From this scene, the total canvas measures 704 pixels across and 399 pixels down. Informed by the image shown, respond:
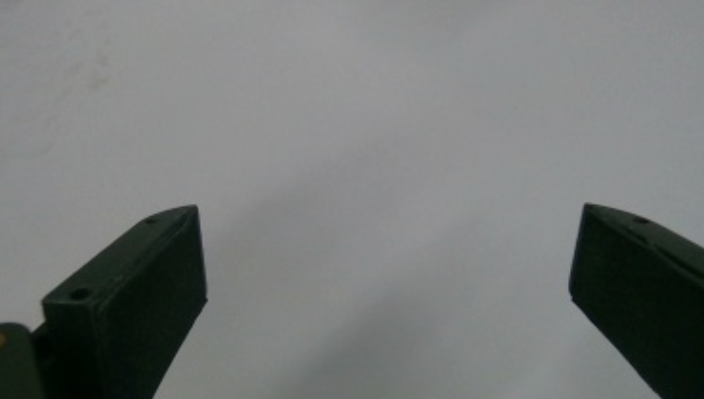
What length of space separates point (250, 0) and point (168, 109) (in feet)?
0.352

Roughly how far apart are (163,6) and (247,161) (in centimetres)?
17.6

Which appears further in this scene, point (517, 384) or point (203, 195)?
point (203, 195)

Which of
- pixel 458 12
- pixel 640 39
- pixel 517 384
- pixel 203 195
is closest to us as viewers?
pixel 517 384

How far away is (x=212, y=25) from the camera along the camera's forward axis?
272mm

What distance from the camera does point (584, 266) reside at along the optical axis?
9.0 centimetres

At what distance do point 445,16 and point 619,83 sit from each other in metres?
0.101

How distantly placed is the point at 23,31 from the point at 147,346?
0.343m

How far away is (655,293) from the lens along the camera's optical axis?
0.236ft

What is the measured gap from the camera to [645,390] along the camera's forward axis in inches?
5.05

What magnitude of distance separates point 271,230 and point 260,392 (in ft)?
0.210

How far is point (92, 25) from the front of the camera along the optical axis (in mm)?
292

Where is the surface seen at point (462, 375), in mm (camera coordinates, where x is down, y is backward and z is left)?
(57, -136, -36)

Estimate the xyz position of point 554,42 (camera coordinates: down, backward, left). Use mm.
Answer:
(-83, -221, -107)

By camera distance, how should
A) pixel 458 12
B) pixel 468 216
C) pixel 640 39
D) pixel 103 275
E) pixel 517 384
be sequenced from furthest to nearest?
pixel 458 12 > pixel 640 39 > pixel 468 216 > pixel 517 384 > pixel 103 275

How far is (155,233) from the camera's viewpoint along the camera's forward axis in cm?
8.1

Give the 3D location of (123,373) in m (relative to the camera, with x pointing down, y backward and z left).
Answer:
(0.028, -0.065, 0.037)

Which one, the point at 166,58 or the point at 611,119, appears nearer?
the point at 611,119

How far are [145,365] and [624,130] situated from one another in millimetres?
201

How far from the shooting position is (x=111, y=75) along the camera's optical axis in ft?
0.836

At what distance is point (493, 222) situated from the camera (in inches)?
6.52

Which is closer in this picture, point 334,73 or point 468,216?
point 468,216

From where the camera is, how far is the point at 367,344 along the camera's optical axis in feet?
0.475
